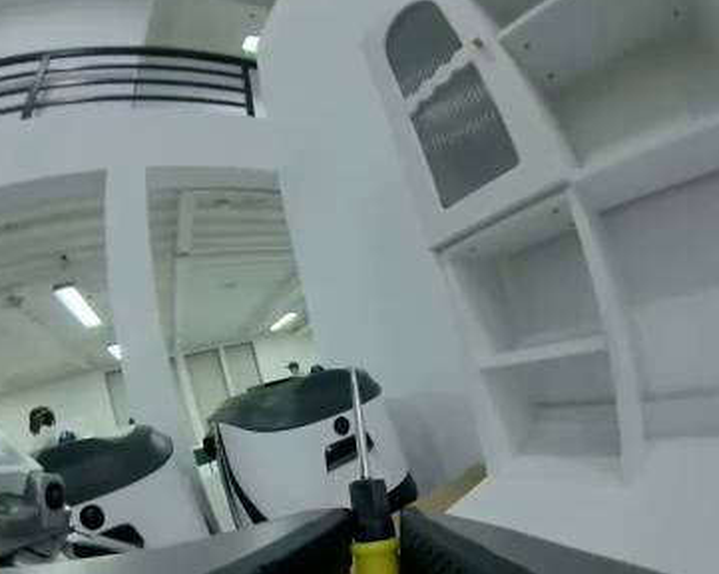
**Question:** Point (315, 377) is how far from point (606, 286) (centimetres)?
**Answer:** Around 76.2 centimeters.

**Question:** what is distance of point (343, 439) to the camera
Use centimetres.
**Answer:** Approximately 80.0 centimeters.

**Question:** Give me the depth of point (245, 188). Use centimetres.
**Answer:** About 221.0 centimeters.

**Question:** Determine the additional camera distance of point (315, 377) over point (606, 286). Use centimetres.
**Answer:** 46.4 centimeters farther.

